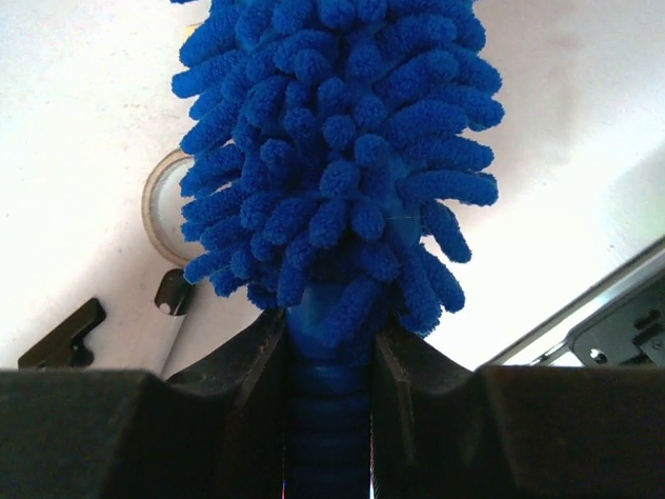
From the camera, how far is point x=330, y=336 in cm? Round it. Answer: 10 centimetres
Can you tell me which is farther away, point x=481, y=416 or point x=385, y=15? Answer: Point x=385, y=15
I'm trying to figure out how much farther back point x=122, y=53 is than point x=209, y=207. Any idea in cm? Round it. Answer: 22 centimetres
